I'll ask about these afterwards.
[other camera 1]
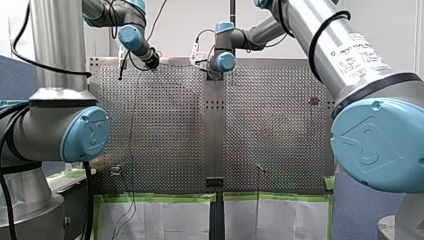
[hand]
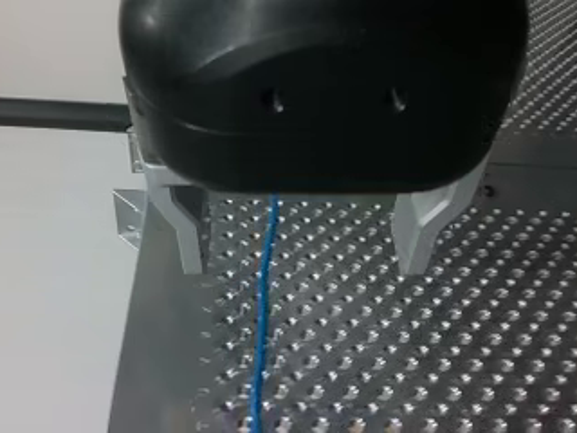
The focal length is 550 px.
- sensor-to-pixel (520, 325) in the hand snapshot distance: 0.367m
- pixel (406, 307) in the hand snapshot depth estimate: 0.368m
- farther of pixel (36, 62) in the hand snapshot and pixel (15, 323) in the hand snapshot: pixel (36, 62) in the hand snapshot
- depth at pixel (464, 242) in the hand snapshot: 0.429m
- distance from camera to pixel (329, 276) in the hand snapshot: 0.381m
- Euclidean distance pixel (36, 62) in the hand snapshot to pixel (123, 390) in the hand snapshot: 0.433m
